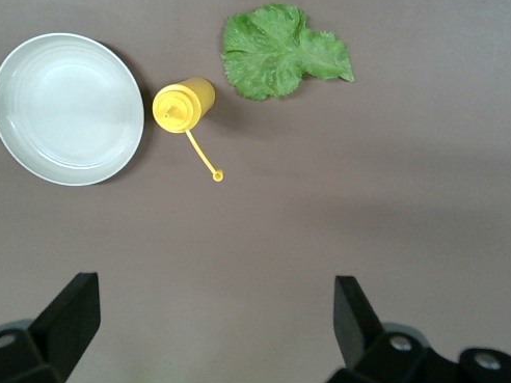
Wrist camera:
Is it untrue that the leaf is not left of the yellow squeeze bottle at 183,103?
no

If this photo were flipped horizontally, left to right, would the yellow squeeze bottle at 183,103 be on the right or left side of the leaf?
right

